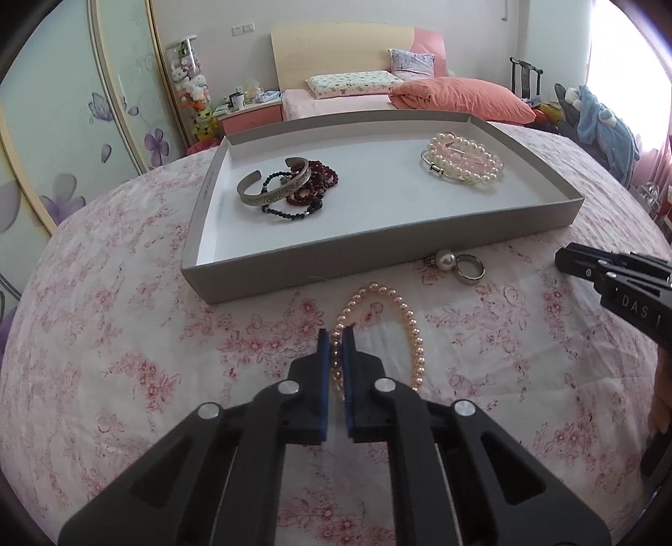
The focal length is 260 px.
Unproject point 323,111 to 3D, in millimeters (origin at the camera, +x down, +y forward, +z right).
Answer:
(-903, 1232, -64)

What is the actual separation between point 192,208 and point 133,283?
93mm

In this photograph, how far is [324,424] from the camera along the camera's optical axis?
67mm

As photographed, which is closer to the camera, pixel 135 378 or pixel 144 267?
pixel 135 378

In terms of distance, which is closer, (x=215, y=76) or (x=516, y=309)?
(x=516, y=309)

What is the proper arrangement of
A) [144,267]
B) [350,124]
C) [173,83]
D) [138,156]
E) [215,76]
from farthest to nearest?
[215,76], [173,83], [138,156], [350,124], [144,267]

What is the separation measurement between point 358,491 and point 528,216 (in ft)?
0.639

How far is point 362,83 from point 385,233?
70.09 inches

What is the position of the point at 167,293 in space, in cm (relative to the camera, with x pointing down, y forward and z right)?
(1.4, 15.5, -11.9)

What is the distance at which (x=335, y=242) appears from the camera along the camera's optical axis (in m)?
0.126

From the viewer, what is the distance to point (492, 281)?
0.470 feet

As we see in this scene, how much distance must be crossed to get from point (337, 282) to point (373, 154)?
0.542ft

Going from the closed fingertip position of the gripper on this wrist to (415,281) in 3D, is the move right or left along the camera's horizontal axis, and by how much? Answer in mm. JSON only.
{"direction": "right", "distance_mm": 48}

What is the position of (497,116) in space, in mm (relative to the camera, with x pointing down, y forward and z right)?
(-773, 899, 799)

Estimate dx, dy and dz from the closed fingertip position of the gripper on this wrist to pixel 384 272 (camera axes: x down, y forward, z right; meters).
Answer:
(-0.036, 0.023, 0.030)

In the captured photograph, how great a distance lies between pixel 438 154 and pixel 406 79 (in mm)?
1911

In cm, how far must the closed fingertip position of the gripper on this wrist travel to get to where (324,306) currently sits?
2.1

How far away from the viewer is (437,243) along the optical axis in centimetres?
14.5

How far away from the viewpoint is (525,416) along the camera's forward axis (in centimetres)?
9.0

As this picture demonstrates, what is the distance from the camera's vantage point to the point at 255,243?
17.5 cm

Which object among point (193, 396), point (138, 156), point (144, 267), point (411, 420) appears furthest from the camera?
point (138, 156)

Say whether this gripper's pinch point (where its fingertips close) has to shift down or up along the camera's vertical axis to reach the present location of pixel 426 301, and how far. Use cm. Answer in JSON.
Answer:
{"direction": "up", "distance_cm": 1.9}

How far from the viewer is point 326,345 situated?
106mm

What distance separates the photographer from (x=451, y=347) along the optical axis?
0.395 ft

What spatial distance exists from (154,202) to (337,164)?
21.4cm

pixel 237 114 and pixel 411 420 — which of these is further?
pixel 237 114

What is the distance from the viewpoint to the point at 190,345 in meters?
0.130
